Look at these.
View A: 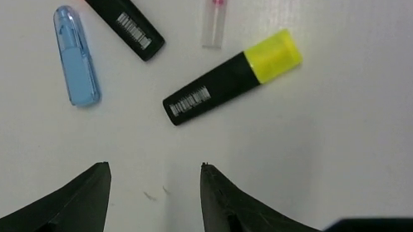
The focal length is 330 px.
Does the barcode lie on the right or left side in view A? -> left
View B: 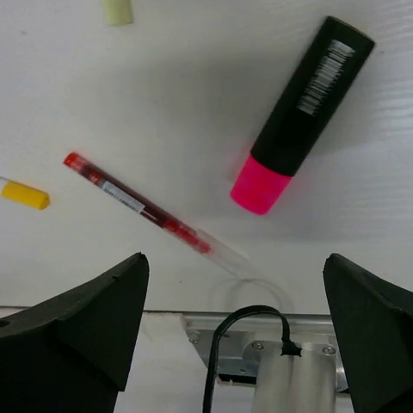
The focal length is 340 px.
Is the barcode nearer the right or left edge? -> right
